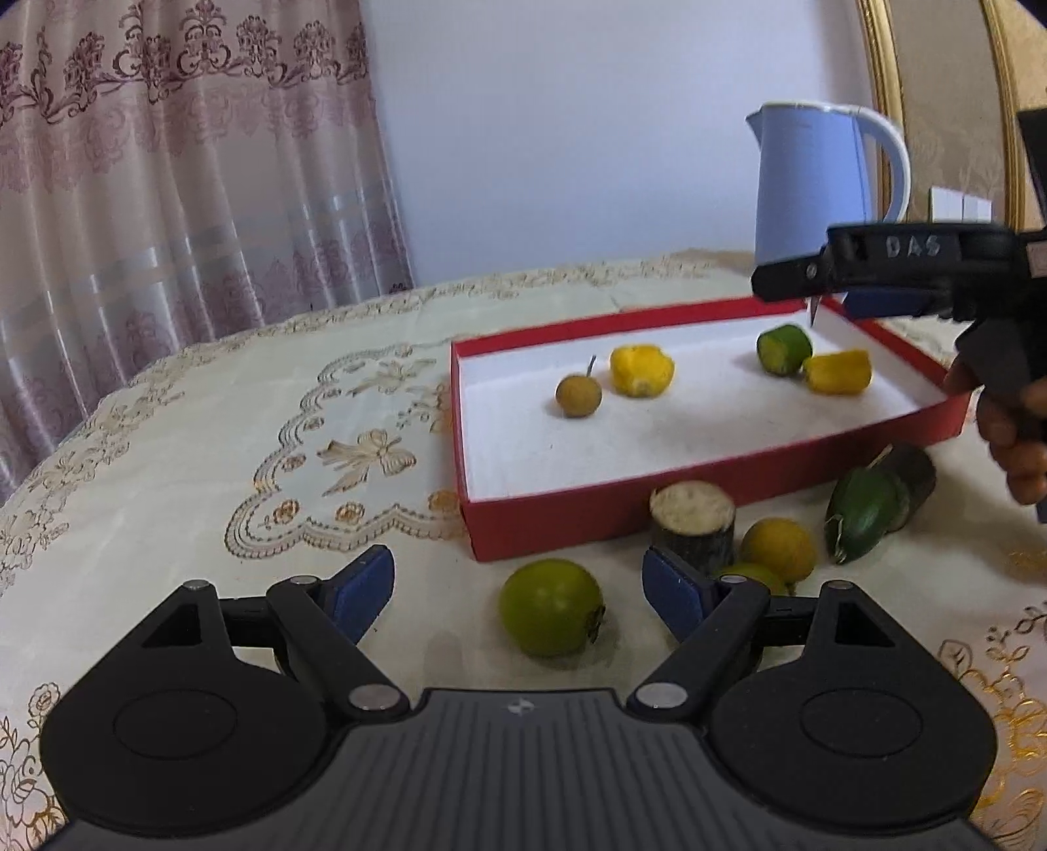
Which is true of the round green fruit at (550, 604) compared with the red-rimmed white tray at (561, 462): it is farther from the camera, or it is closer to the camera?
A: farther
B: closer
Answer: B: closer
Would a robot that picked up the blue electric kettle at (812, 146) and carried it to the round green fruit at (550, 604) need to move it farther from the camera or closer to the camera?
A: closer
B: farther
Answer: A: closer
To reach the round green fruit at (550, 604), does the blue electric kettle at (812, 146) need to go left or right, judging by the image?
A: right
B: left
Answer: B: left
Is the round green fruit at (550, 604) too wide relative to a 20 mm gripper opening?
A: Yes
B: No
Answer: A: Yes
